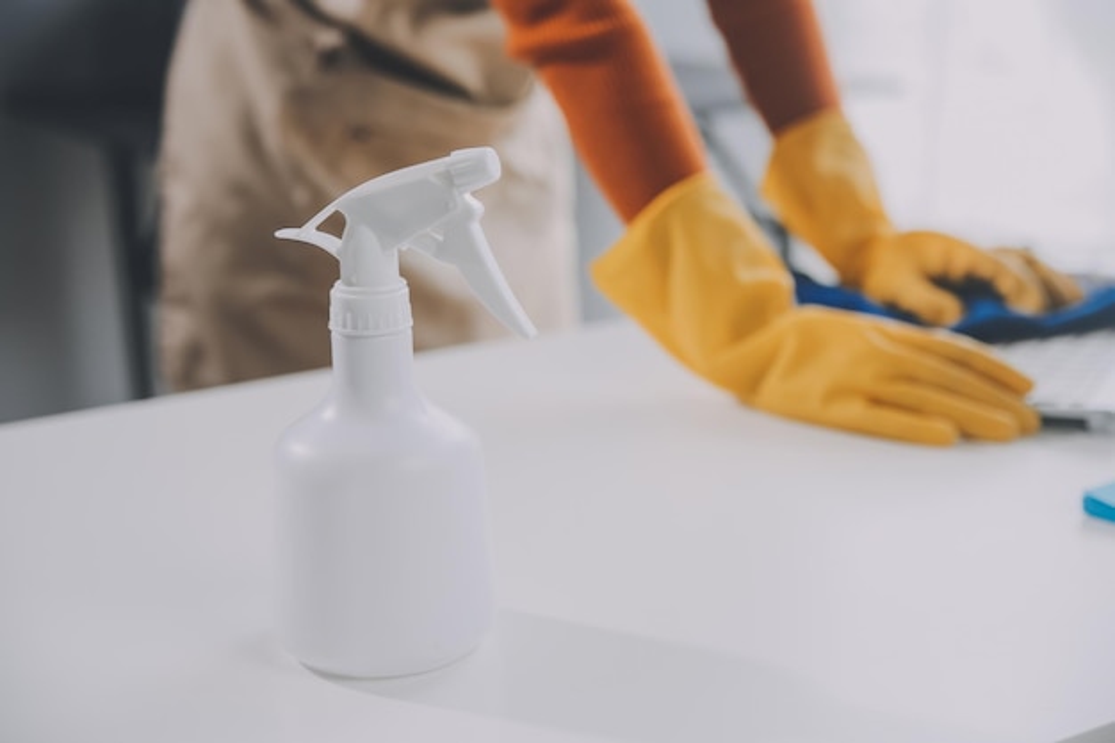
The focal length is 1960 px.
farther from viewpoint the yellow rubber glove at column 788, row 342 vs the spray bottle cap at column 419, row 227: yellow rubber glove
camera-to-cleaning supply at column 390, row 444 distance (cm): 77.1
true length of the cleaning supply at column 390, row 444 (cm): 20.2
the spray bottle cap at column 419, row 227 width estimate (cm): 8.3
the cleaning supply at column 390, row 444 width across (cm): 7.8
d(the cleaning supply at column 390, row 444, the yellow rubber glove at column 788, row 342) (cm): 41.9
